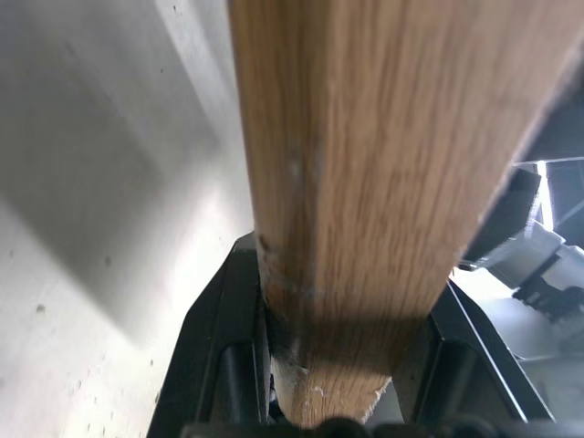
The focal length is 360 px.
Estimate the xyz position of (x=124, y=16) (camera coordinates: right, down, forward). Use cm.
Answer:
(-6.1, -7.5, 13.0)

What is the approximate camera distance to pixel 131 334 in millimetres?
124

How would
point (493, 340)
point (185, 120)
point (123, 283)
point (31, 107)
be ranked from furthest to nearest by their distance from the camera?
point (185, 120) → point (123, 283) → point (31, 107) → point (493, 340)

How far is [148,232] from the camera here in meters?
0.14

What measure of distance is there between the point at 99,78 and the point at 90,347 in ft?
0.28

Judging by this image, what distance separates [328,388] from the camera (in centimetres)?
7.9

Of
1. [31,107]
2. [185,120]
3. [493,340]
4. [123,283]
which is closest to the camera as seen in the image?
[493,340]

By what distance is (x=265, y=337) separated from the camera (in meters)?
0.07

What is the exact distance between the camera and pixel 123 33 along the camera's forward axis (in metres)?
0.13

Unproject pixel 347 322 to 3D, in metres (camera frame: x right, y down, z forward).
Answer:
(0.009, 0.017, 0.060)

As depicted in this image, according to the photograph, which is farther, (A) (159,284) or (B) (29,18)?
(A) (159,284)

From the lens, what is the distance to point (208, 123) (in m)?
0.18

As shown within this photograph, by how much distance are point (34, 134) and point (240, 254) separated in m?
0.07

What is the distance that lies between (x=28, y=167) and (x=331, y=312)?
0.09 meters

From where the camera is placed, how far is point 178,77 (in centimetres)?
15.9

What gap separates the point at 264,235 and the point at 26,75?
3.49 inches

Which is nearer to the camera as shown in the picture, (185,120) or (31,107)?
(31,107)

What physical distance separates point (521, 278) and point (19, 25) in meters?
0.32

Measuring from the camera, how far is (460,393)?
0.06 meters

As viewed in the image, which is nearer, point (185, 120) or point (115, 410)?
point (115, 410)

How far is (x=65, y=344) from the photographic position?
10.1 cm

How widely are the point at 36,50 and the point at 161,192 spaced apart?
0.06 m

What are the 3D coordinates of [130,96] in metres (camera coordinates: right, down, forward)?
(-0.059, -0.046, 0.132)
